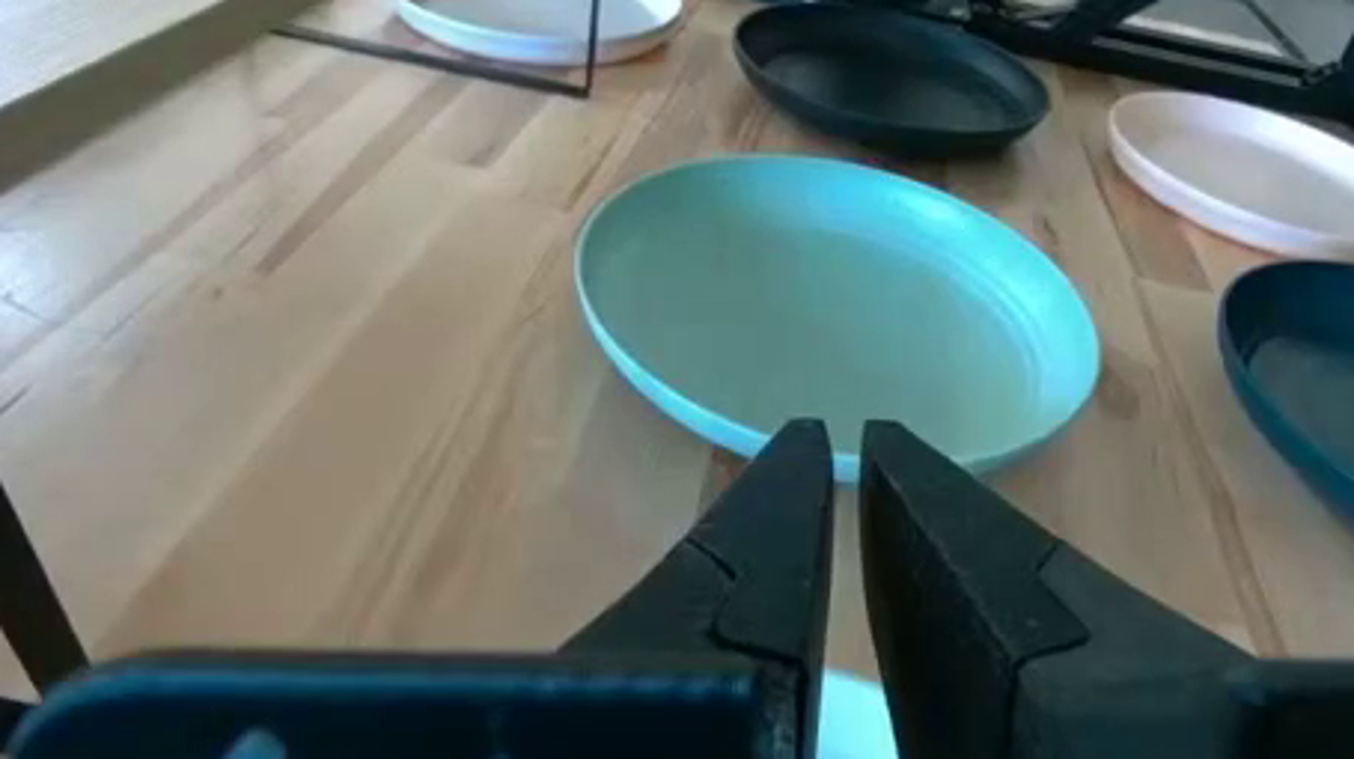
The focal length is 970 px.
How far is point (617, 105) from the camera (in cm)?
53.4
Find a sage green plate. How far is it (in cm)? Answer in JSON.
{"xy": [831, 305], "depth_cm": 39.2}
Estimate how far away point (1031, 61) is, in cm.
73.1
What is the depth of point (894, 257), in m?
0.429
